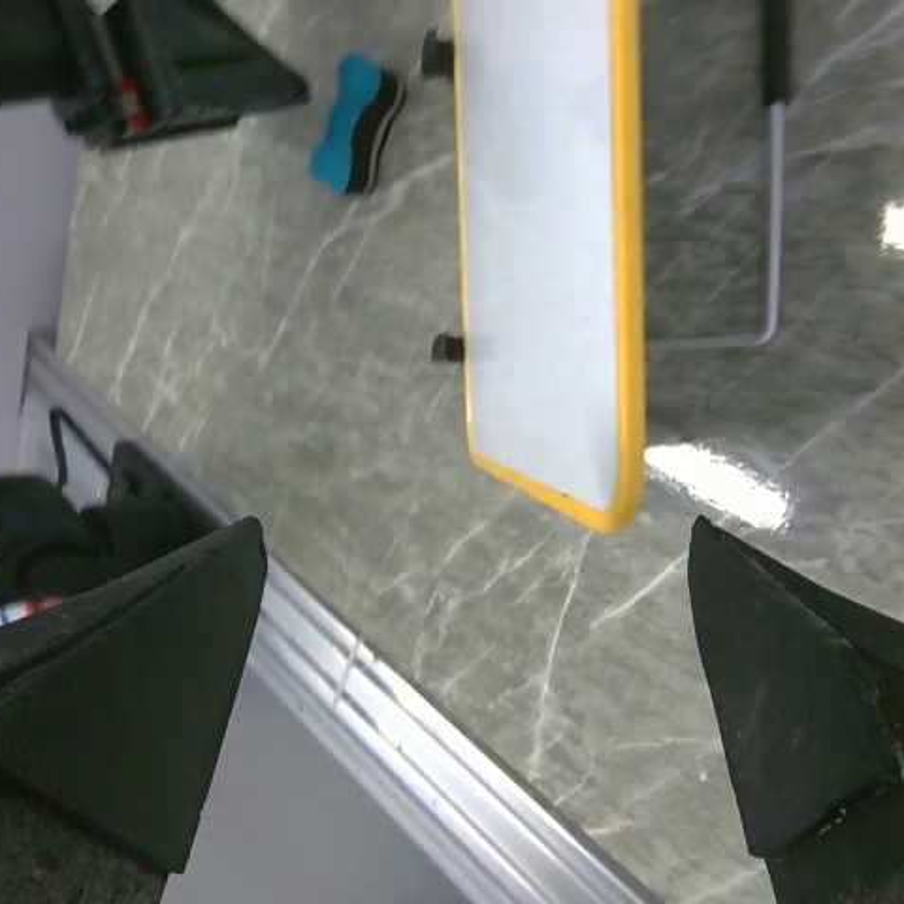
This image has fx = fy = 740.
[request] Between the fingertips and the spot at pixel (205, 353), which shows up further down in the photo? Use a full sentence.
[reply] The fingertips are further down in the photo.
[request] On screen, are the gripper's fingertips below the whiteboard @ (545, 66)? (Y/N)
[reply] Y.
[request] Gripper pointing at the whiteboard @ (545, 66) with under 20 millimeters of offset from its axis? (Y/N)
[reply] N
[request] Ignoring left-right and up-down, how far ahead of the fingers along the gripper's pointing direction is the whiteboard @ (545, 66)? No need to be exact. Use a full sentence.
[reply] The approach-axis offset between the TCP and the whiteboard @ (545, 66) is 15 centimeters.
